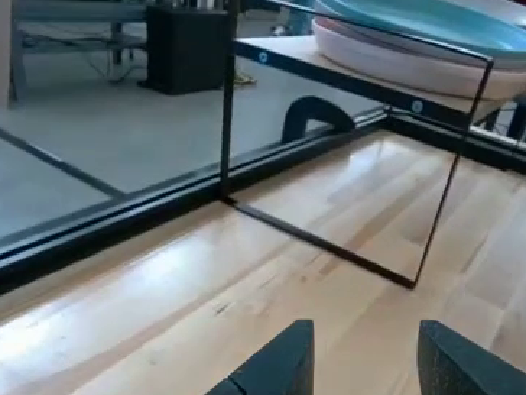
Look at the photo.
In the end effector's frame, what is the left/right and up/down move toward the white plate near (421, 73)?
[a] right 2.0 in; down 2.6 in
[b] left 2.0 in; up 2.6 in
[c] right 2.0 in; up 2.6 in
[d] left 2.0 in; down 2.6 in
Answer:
c
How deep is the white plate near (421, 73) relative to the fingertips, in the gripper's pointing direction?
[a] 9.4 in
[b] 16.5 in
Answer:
a
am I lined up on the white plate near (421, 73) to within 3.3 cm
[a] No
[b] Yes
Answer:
a
